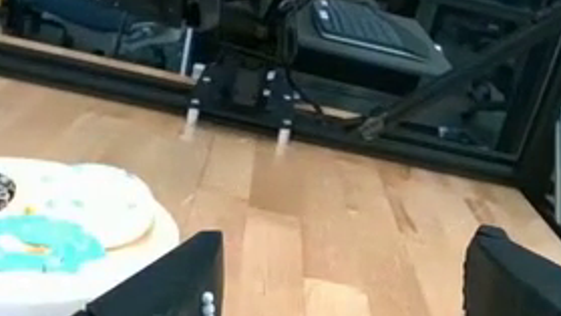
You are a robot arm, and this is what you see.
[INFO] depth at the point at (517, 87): 78.1 cm
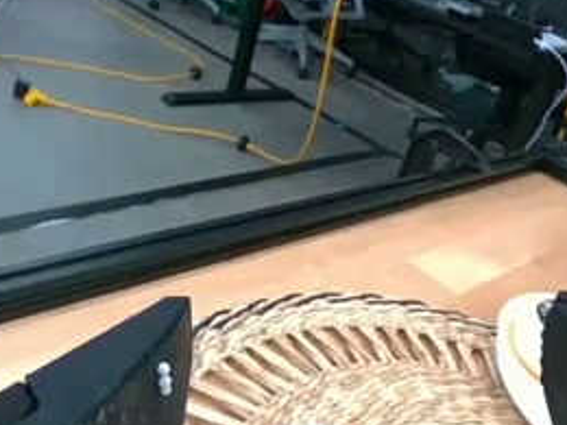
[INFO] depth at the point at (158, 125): 261.6 cm
